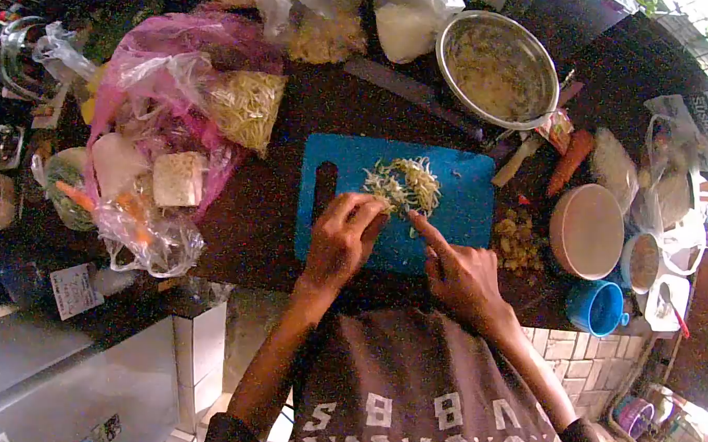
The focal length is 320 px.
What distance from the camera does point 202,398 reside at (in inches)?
44.99

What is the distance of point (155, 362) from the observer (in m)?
0.933

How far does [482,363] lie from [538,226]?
278mm

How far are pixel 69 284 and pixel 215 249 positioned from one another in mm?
776

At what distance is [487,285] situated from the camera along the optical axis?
382 mm

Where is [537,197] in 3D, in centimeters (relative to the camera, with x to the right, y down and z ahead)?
(30.4, -4.8, 46.6)

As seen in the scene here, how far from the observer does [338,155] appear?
0.469 meters

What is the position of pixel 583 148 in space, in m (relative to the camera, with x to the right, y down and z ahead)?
(0.414, -0.145, 0.459)

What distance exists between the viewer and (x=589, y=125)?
0.460 meters

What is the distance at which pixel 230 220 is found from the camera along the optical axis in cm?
46.5

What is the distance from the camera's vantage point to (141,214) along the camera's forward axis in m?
0.414

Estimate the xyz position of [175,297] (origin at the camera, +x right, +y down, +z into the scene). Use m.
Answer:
(-0.667, 0.274, 1.038)

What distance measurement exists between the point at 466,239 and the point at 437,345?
0.675 feet

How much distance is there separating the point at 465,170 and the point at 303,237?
0.880ft

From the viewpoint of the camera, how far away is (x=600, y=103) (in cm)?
46.0

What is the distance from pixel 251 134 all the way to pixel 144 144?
17.9 cm

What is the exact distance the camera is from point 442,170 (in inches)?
18.60
